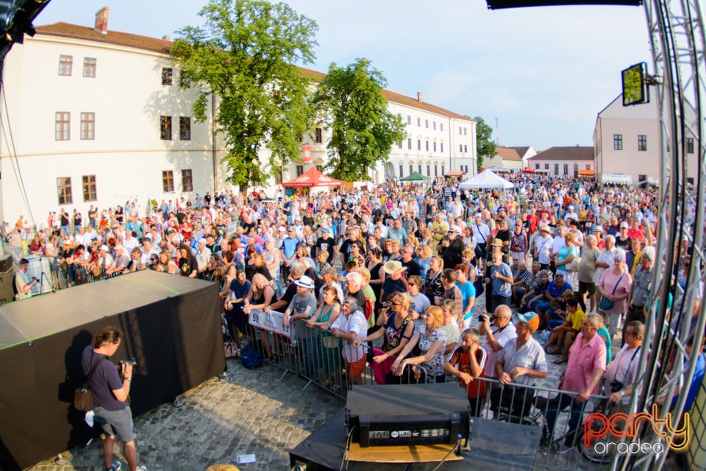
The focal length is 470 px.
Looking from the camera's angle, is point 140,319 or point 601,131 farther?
point 601,131

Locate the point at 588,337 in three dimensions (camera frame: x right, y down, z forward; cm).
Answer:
(232, 100, 461)

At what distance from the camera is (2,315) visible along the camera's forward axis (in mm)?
5516

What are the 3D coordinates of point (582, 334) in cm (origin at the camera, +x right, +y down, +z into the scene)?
(231, 99, 470)

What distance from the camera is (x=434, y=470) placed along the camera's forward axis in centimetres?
306

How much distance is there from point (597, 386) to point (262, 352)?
15.8 ft

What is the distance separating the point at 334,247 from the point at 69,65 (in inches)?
1002

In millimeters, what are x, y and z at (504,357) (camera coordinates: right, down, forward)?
(1586, 1271, 4891)

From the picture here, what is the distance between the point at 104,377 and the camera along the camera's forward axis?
441cm

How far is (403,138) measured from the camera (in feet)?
140

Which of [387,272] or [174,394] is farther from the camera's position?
[387,272]

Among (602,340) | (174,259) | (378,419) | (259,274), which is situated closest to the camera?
(378,419)

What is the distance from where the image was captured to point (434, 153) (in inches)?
2633

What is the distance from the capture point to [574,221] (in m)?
10.9

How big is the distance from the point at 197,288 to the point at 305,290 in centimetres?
149

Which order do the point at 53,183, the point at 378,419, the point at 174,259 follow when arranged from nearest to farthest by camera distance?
1. the point at 378,419
2. the point at 174,259
3. the point at 53,183

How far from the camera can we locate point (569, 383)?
15.5 ft

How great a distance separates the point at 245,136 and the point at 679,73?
3083 centimetres

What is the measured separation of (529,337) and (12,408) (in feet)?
17.2

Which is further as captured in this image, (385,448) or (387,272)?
(387,272)

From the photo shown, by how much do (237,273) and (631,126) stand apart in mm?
48531

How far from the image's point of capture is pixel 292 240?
35.2ft

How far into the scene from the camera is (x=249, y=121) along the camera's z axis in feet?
104
